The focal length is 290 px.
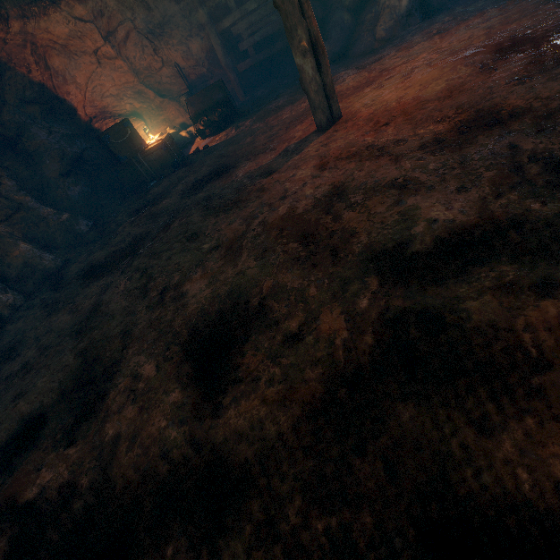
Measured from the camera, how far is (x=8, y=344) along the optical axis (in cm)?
515

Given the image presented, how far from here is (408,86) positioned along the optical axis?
17.0 feet

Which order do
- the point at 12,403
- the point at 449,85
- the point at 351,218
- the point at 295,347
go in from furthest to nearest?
the point at 449,85
the point at 12,403
the point at 351,218
the point at 295,347

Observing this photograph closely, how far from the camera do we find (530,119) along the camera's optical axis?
3.10 meters

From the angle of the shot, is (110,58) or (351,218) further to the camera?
(110,58)

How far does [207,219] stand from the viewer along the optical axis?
478 centimetres

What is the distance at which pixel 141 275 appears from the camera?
4.47 meters

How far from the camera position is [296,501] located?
5.64 ft

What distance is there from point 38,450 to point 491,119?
6.18m

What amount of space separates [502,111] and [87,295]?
6.74 m

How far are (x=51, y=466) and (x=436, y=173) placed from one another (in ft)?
15.9

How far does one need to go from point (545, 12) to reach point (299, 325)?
6918 mm

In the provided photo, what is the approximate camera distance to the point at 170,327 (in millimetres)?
3396

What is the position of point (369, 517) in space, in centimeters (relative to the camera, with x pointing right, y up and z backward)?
(47, -125, -152)

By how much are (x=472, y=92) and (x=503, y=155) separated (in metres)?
1.78

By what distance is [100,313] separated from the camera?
14.4 ft

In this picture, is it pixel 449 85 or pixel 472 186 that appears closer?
pixel 472 186

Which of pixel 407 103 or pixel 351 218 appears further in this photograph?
pixel 407 103

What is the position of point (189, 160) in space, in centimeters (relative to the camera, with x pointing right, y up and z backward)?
(-277, 366, -871)

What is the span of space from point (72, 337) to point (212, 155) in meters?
5.75

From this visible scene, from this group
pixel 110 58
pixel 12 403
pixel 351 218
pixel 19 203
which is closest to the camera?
pixel 351 218

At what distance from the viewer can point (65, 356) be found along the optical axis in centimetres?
390

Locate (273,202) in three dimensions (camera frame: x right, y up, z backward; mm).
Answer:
(-101, 1169, -4301)
